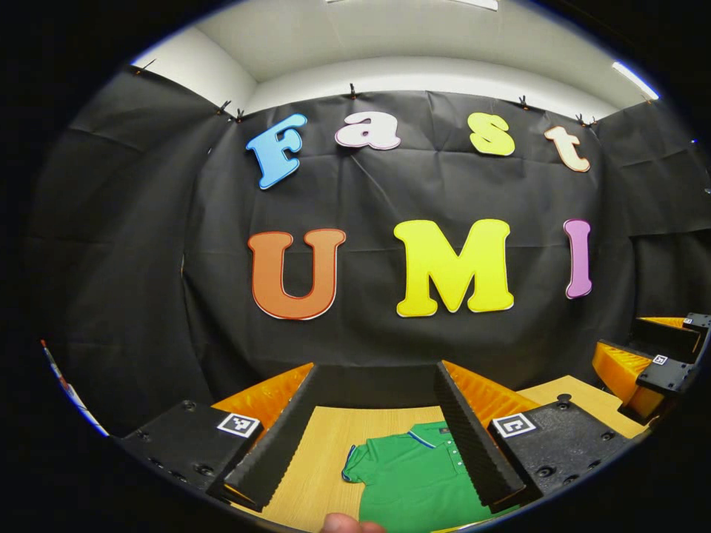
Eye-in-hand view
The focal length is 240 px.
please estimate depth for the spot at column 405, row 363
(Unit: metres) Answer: 0.595 metres
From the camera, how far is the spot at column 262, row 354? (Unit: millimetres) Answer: 653 millimetres
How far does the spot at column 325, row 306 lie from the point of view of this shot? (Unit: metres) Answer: 0.649 metres
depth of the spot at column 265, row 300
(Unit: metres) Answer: 0.668 metres
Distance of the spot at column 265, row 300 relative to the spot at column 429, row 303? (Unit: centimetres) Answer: 47.5 centimetres
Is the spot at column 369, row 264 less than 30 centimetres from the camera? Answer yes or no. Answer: No
